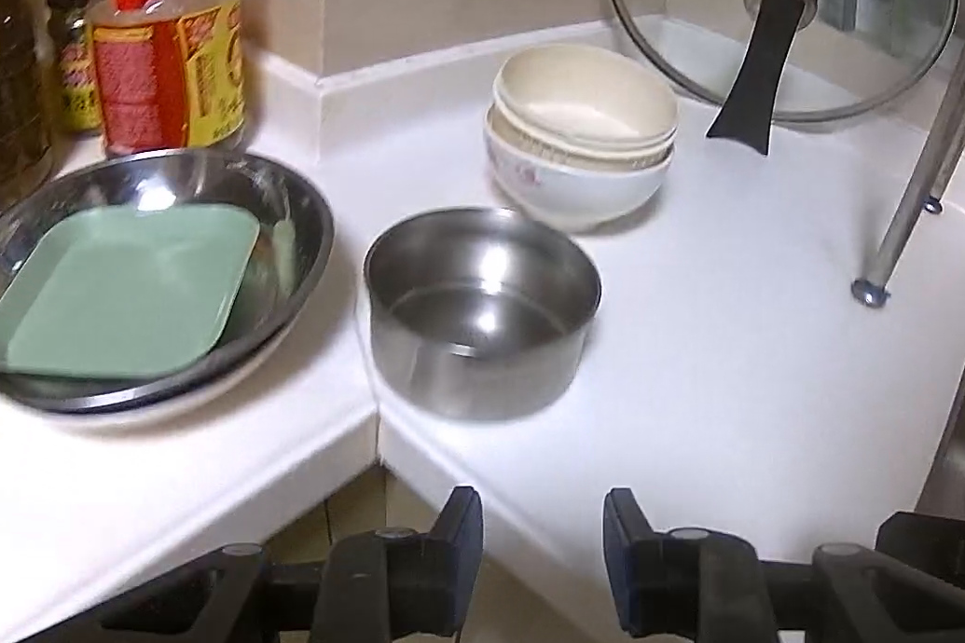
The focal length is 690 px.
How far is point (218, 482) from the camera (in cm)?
27.3
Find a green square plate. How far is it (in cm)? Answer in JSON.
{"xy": [121, 293], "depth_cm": 32.8}
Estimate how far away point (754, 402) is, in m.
0.369
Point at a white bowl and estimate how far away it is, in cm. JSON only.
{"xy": [572, 199], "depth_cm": 41.5}
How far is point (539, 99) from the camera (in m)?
0.478
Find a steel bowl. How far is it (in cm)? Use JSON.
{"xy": [483, 296], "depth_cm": 37.7}
